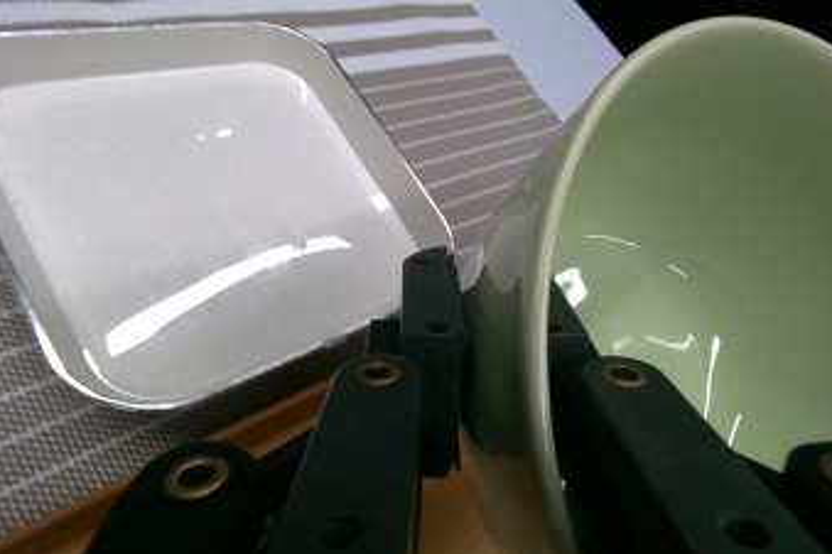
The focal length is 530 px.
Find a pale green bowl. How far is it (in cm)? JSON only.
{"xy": [727, 212], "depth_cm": 11.6}
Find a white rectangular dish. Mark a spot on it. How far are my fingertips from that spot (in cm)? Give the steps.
Where the fingertips would meet: at (482, 303), depth: about 11.2 cm
White rectangular dish: at (207, 209), depth: about 20.4 cm
Forward = object depth - fingertip depth = 20.4 - 11.2 = 9.2 cm
Right of the fingertips: about -9.7 cm
Down from the fingertips: about -3.5 cm
Straight-line distance = sqrt(forward^2 + right^2 + down^2) = sqrt(9.2^2 + (-9.7)^2 + (-3.5)^2) = 13.8 cm
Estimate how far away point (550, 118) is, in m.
0.34
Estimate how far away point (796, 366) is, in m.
0.11
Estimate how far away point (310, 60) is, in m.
0.25
